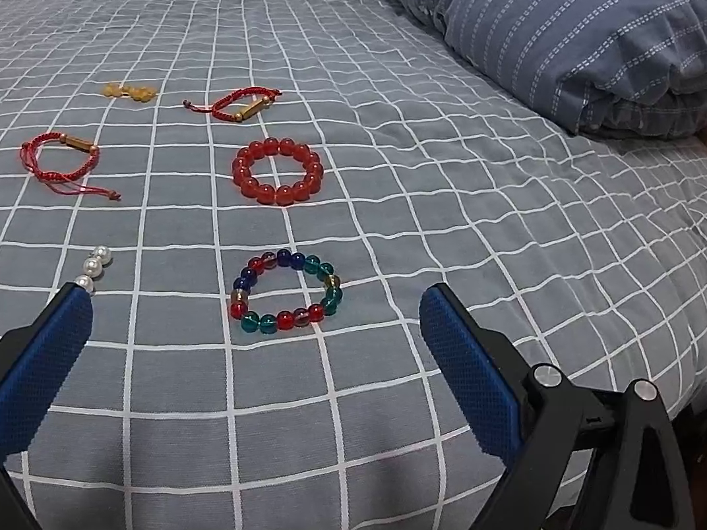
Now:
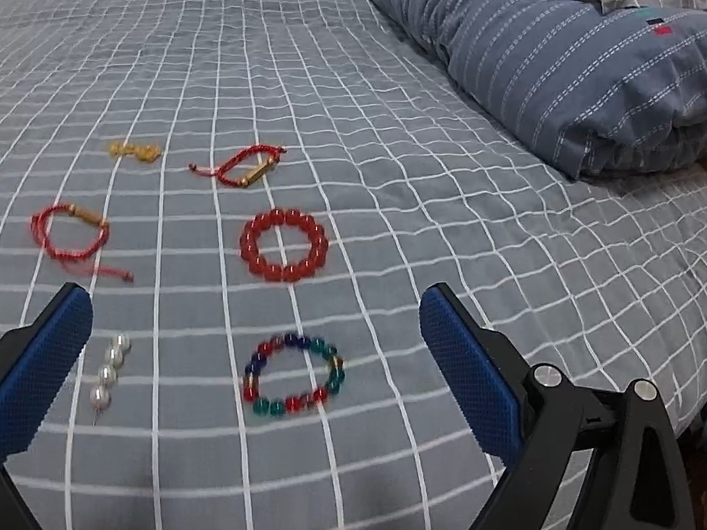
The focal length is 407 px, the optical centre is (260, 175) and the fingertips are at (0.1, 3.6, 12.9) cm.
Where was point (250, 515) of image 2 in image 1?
[235, 447]
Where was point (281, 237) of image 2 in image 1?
[275, 165]
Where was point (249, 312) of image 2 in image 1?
[240, 231]
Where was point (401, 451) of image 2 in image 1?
[408, 376]
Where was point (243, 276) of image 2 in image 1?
[234, 198]
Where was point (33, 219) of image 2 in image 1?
[23, 147]
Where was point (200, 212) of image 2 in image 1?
[192, 141]
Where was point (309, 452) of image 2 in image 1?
[303, 375]
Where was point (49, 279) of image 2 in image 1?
[35, 199]
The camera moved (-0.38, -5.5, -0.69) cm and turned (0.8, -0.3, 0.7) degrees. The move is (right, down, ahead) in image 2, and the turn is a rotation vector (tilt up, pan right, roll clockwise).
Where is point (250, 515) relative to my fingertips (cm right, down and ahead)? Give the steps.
Same point in image 1: (235, 447)
Lens distortion: too large to triangulate
Estimated depth ≈ 15.5 cm
Right of the camera ≈ -0.5 cm
Down from the camera ≈ 17.6 cm
Offset = (right, down, depth) - fingertips = (-0.5, 17.6, 15.5) - (0.1, 3.6, 12.9) = (-0.6, 14.0, 2.6) cm
Would the fingertips close on that exact spot? no
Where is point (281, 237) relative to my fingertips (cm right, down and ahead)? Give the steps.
Same point in image 1: (275, 165)
Lens distortion: small
Without the rotation = (275, 165) rotated by (-0.8, 0.3, -0.7) degrees = (277, 170)
Parallax in y = 170 - 237 = -67 px
Pixels from centre = 170 - 175 = -5 px
Depth = (focal length × move down - pixels from centre × move ahead) / parallax = (407 × (-5.5) - (-5) × (-0.69)) / (-67) = (-2238.5 - 3.45) / (-67) = -2241.95 / (-67) = 33.5 cm
Right of the camera = (x - centre x) × depth / focal length = (281 - 260) × 33.5 / 407 = 1.7 cm
Down from the camera = (y - centre y) × depth / focal length = (237 - 175) × 33.5 / 407 = 5.1 cm
Offset = (right, down, depth) - fingertips = (1.7, 5.1, 33.5) - (0.1, 3.6, 12.9) = (1.6, 1.5, 20.6) cm
Would the fingertips close on that exact spot? no
